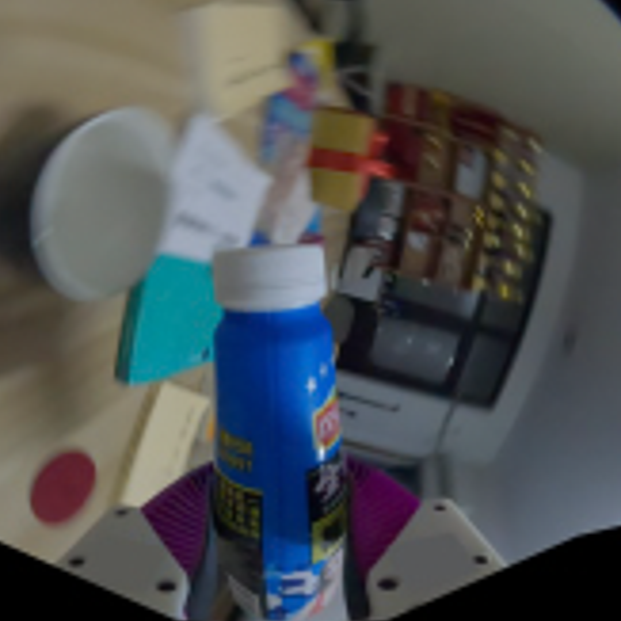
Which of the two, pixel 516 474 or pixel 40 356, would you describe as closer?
pixel 40 356

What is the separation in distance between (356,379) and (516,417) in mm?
2156

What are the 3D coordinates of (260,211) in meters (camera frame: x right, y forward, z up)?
(-0.070, 0.469, 0.146)

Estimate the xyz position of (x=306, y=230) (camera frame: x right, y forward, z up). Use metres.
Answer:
(-0.007, 0.757, 0.186)

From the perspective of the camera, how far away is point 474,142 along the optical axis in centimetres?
255.7

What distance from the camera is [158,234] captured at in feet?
0.474

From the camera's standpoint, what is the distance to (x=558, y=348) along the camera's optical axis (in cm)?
294.5

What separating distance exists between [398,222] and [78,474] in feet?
10.388

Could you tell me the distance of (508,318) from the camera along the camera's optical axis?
3.161 m

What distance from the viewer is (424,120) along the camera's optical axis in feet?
8.640

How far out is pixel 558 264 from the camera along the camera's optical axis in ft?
9.226

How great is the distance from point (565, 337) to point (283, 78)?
12.652 ft

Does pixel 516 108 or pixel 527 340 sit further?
pixel 527 340

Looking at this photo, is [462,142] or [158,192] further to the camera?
[462,142]

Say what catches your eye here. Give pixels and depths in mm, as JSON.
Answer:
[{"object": "dark red disc", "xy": [66, 485], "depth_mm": 207}, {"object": "yellow sponge-like block", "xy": [230, 59], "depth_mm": 266}, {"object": "round white container", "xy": [108, 188], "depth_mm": 107}]

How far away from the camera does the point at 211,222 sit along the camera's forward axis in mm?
348

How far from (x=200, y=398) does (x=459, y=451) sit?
4226 mm

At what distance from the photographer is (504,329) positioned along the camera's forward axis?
3.205 m
